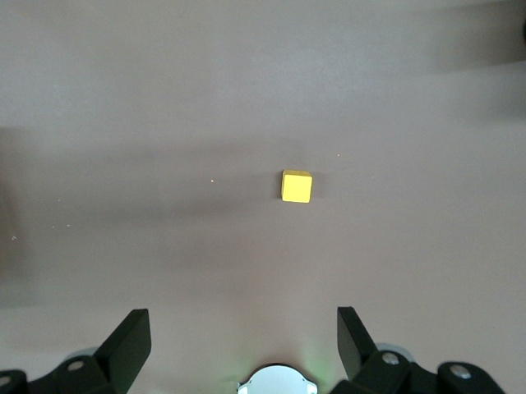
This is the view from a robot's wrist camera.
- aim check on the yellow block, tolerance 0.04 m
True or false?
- false
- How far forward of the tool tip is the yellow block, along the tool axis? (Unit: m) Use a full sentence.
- The forward distance from the fingertips along the tool axis to the yellow block is 0.416 m.
